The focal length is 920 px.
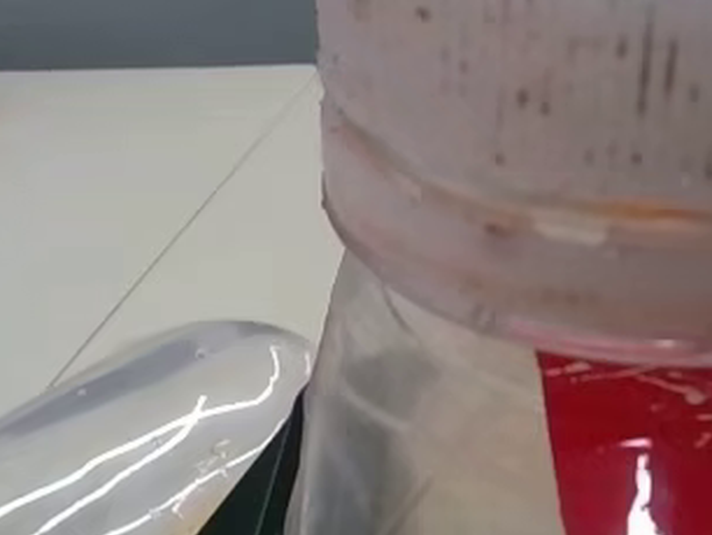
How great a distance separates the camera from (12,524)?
0.726ft

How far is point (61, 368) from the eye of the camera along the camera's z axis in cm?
36.6

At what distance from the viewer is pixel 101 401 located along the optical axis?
0.771 feet

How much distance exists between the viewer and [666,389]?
55mm

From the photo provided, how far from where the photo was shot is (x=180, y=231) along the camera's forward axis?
452 millimetres

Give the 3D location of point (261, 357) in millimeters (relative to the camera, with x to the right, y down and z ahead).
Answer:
(-23, 23, 240)

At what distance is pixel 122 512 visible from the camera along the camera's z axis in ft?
0.745

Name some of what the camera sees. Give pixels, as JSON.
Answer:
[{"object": "wine glass", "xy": [126, 482]}]

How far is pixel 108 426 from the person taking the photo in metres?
0.230

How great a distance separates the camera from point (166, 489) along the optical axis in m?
0.229
